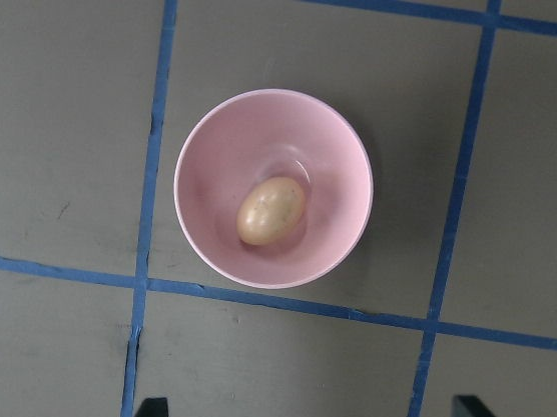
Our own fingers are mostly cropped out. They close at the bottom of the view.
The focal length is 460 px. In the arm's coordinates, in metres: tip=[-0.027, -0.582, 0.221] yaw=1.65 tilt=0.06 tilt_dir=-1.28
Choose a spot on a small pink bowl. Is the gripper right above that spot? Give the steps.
Small pink bowl: at (260, 135)
Spot straight below the gripper: (303, 280)
Error right in the picture ≈ -0.031 m
Error up in the picture ≈ 0.115 m
Picture right, in the arm's axes = (cos(yaw), sin(yaw)) = (cos(1.65), sin(1.65)) = (-0.079, 0.997)
Picture up, in the arm's axes = (-sin(yaw), cos(yaw)) = (-0.997, -0.079)
Move = error right * picture right + error up * picture up = -0.031 * (-0.079, 0.997) + 0.115 * (-0.997, -0.079) = (-0.112, -0.040) m
Goal = tip + move = (-0.027, -0.582) + (-0.112, -0.040) = (-0.139, -0.622) m
Distance to move = sqrt((-0.112)^2 + (-0.040)^2) = 0.119 m
Lined up (within 0.02 m)? 0.119 >= 0.02, so no
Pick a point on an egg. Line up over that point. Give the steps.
Egg: at (269, 214)
Spot straight below the gripper: (303, 280)
Error right in the picture ≈ -0.024 m
Error up in the picture ≈ 0.056 m
Picture right, in the arm's axes = (cos(yaw), sin(yaw)) = (cos(1.65), sin(1.65)) = (-0.079, 0.997)
Picture up, in the arm's axes = (-sin(yaw), cos(yaw)) = (-0.997, -0.079)
Move = error right * picture right + error up * picture up = -0.024 * (-0.079, 0.997) + 0.056 * (-0.997, -0.079) = (-0.054, -0.028) m
Goal = tip + move = (-0.027, -0.582) + (-0.054, -0.028) = (-0.081, -0.610) m
Distance to move = sqrt((-0.054)^2 + (-0.028)^2) = 0.061 m
Lined up already (within 0.02 m)? 0.061 >= 0.02, so no
